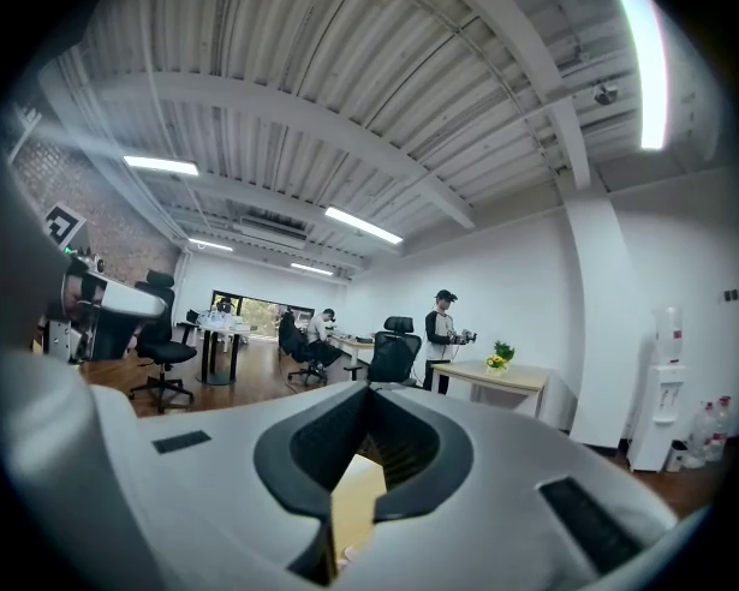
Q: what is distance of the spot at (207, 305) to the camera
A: approximately 3966 mm
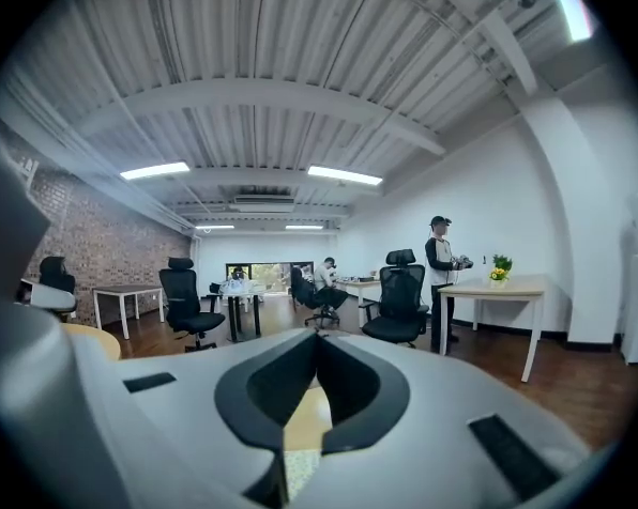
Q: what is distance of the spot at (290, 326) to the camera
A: approximately 2690 mm
